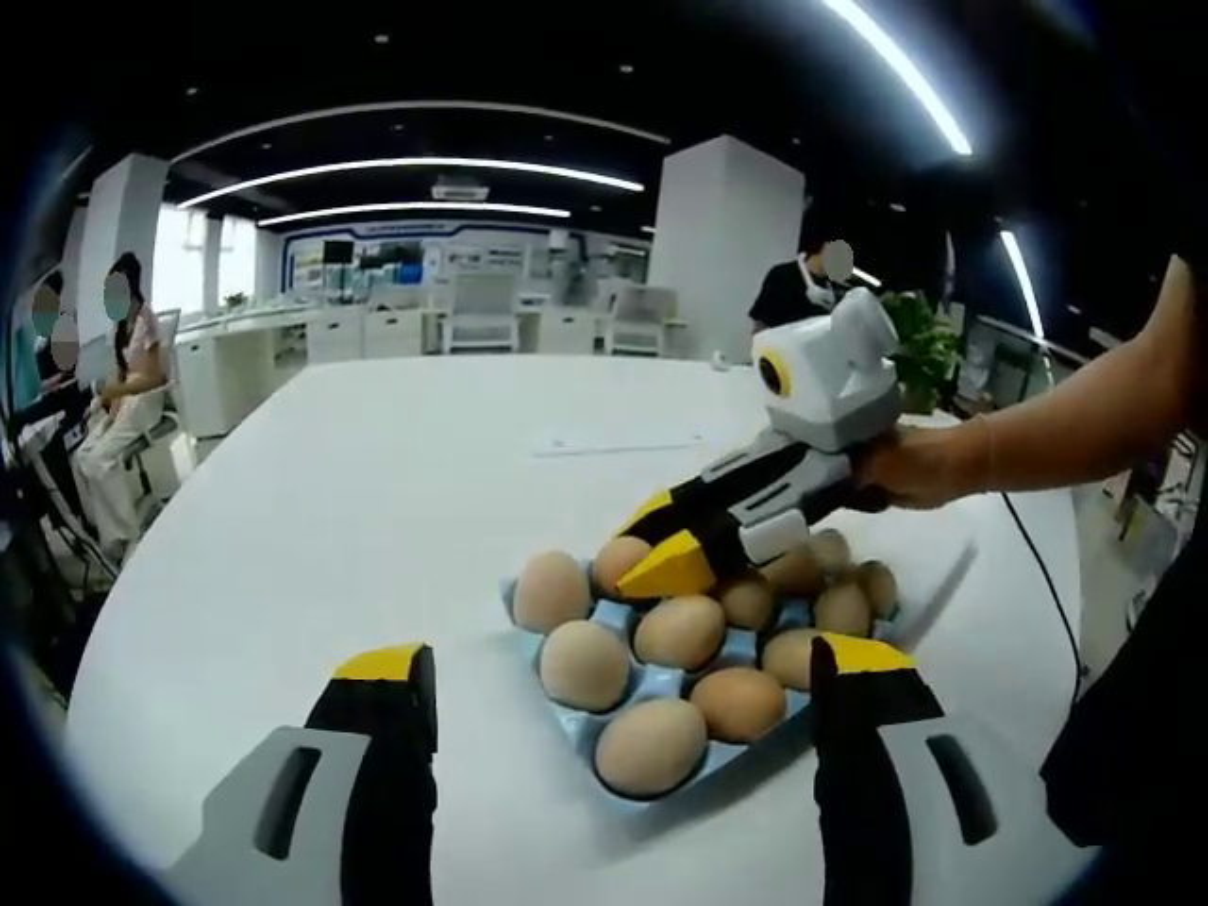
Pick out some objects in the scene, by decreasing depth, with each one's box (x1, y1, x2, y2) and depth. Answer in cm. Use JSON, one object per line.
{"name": "white office chair", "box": [604, 285, 678, 357], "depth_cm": 274.5}
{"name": "white cabinet", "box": [536, 308, 596, 355], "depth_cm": 256.8}
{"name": "white office chair", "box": [442, 274, 519, 355], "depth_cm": 225.1}
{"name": "white cabinet", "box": [364, 308, 423, 359], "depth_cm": 204.2}
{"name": "white cabinet", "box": [306, 310, 364, 364], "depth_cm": 189.6}
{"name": "green potted plant", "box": [881, 293, 959, 413], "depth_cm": 62.6}
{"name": "blue egg tray", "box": [500, 562, 893, 812], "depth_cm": 17.5}

